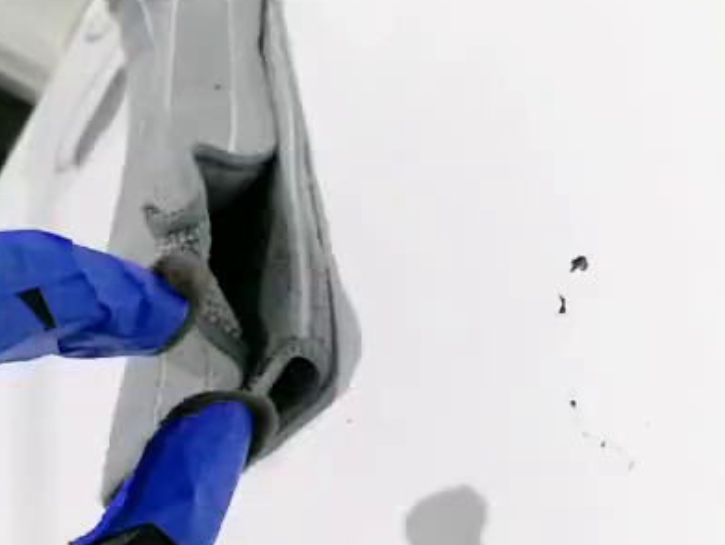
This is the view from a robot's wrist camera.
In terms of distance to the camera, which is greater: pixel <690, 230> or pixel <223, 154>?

pixel <223, 154>

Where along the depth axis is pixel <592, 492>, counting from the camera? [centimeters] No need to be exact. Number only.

14

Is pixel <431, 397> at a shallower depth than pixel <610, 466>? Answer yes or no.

No.

